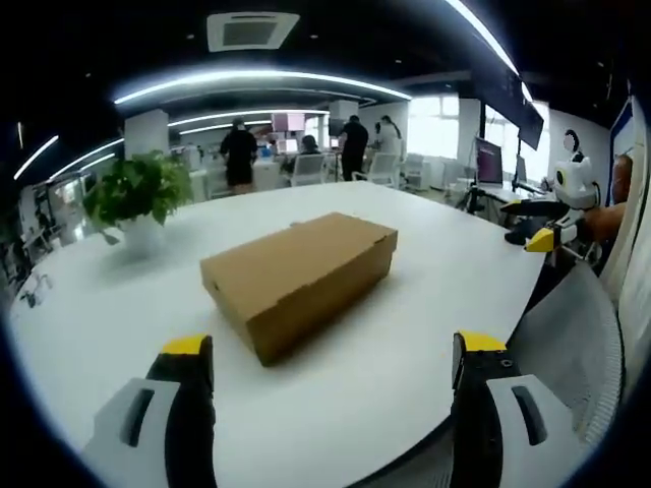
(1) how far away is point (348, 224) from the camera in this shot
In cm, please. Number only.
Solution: 40
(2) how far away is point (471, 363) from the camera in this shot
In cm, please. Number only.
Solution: 6
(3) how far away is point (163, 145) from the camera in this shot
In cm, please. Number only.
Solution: 374
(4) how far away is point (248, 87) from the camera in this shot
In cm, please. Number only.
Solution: 387
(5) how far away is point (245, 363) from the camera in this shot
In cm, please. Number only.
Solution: 22
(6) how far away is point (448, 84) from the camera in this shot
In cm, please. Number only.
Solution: 327
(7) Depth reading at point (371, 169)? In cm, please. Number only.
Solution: 282
